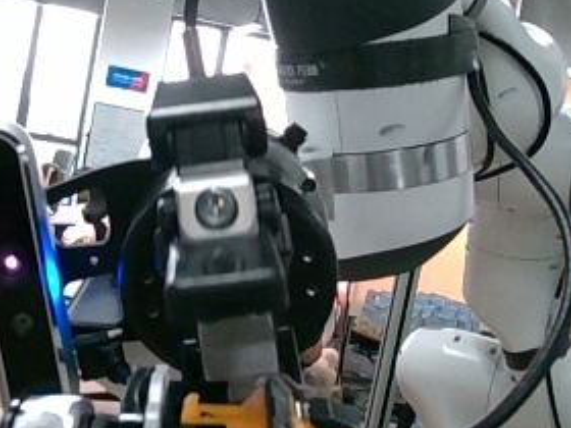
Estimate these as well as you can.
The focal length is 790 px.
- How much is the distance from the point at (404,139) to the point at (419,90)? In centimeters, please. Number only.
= 2.3
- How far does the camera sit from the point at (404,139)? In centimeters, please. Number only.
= 37.1
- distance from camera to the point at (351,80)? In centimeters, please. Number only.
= 36.1
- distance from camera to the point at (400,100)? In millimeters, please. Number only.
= 365
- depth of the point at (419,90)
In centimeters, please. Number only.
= 36.5
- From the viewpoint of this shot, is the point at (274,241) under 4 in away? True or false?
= false
